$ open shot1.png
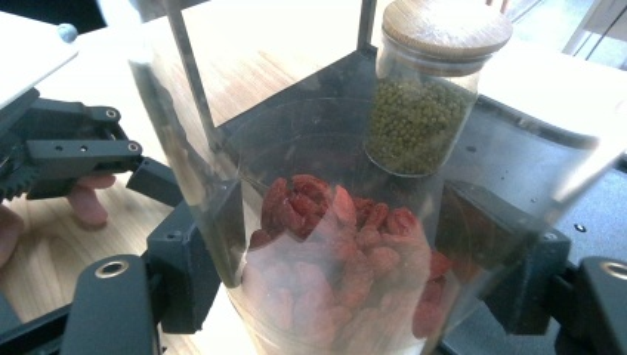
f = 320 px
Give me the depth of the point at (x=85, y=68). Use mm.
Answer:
317 millimeters
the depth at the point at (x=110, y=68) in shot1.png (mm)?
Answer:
317 millimeters
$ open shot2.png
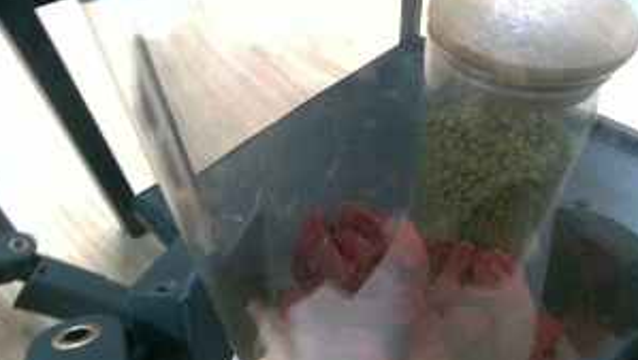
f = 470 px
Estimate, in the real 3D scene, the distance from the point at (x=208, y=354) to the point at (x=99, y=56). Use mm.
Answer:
309 millimeters
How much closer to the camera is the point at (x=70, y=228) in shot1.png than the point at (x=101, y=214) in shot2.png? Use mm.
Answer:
37 millimeters
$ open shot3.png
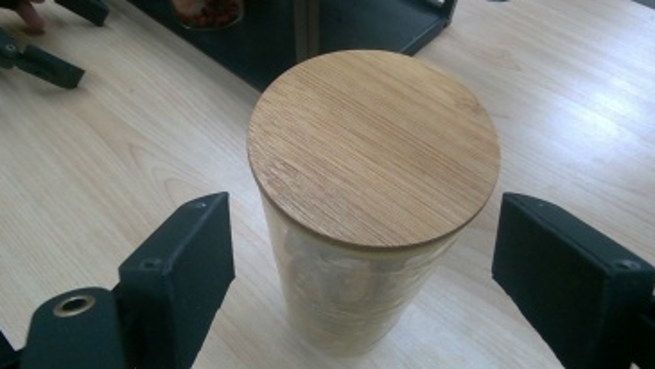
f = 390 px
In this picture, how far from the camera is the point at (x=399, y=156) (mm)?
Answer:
101 millimeters
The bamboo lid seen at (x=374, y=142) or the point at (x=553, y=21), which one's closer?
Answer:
the bamboo lid seen at (x=374, y=142)
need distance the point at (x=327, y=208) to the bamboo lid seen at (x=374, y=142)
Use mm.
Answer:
24 millimeters
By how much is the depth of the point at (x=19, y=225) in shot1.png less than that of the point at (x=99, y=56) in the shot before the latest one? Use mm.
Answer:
155 millimeters
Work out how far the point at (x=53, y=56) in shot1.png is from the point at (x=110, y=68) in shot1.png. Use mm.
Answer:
249 millimeters
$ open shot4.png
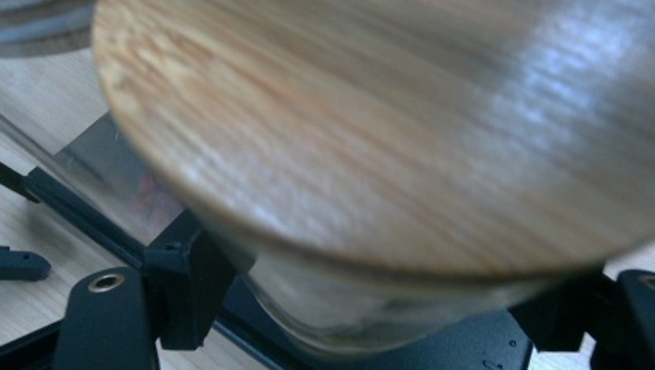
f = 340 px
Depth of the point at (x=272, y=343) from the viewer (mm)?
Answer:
160 millimeters
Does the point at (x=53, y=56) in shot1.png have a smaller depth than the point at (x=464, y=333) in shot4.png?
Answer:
yes
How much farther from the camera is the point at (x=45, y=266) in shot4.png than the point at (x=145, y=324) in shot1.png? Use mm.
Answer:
125 millimeters
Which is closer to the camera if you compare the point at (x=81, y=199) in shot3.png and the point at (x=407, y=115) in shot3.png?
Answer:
the point at (x=407, y=115) in shot3.png
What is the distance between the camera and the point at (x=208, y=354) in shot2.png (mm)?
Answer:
77 millimeters
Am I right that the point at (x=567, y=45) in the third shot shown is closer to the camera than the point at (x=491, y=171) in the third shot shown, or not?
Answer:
no
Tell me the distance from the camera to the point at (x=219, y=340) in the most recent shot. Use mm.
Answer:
175 millimeters
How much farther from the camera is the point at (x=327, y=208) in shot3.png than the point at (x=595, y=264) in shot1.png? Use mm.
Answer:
28 millimeters
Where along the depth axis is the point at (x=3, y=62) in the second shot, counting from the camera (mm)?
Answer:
335 millimeters
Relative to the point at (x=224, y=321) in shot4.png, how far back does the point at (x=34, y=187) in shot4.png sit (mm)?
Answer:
34 millimeters
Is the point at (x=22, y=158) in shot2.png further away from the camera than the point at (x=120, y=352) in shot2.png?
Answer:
yes
